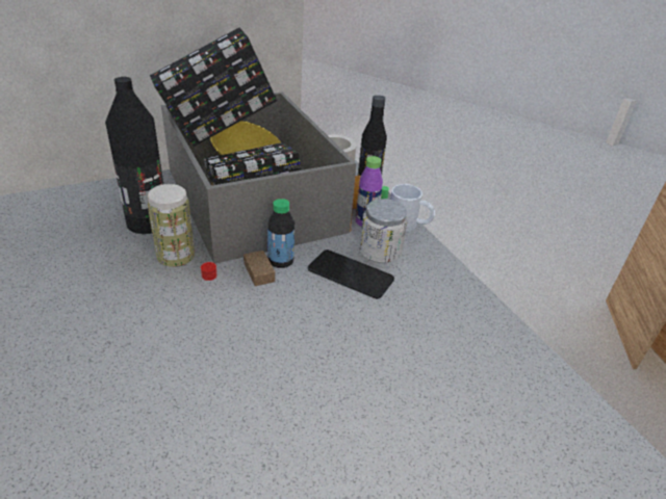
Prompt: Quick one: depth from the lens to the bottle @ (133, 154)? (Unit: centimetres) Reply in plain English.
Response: Approximately 99.9 centimeters.

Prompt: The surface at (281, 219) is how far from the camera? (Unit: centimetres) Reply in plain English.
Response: I'd estimate 98.8 centimeters.

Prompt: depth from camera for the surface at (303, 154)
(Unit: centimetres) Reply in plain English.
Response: 127.8 centimeters.

